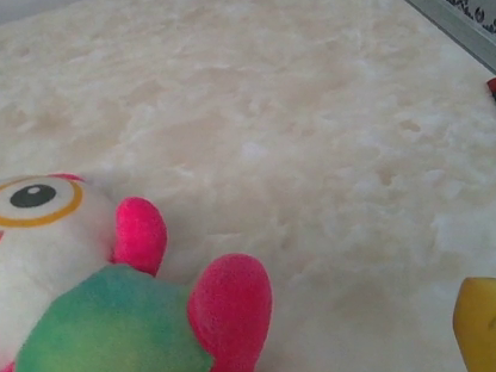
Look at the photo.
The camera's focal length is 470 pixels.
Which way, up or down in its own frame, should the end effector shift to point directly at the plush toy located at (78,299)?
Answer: down
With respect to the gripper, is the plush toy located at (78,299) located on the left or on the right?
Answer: left
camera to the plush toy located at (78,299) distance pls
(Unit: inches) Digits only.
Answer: 7.7
